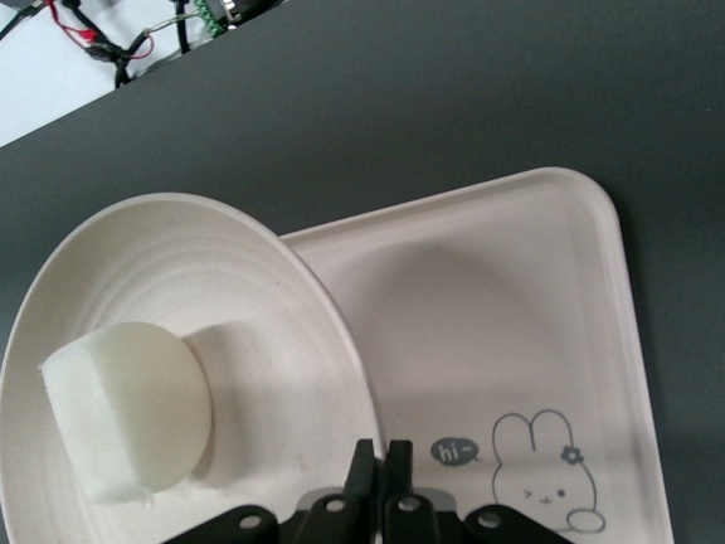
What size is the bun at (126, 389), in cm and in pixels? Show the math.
Real span: about 6.4 cm
Opposite edges: (102, 327), (164, 489)
Span in pixels = sqrt((164 - 102)^2 + (489 - 327)^2) = 173 px
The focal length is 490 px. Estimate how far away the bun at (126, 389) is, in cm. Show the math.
Distance = focal length * real span / span in pixels = 490 * 6.4 / 173 = 18.1 cm
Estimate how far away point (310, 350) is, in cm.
19.5
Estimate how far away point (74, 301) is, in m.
0.214
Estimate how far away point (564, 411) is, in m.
0.246
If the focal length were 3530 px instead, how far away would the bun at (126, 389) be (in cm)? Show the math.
Distance = focal length * real span / span in pixels = 3530 * 6.4 / 173 = 130.6 cm
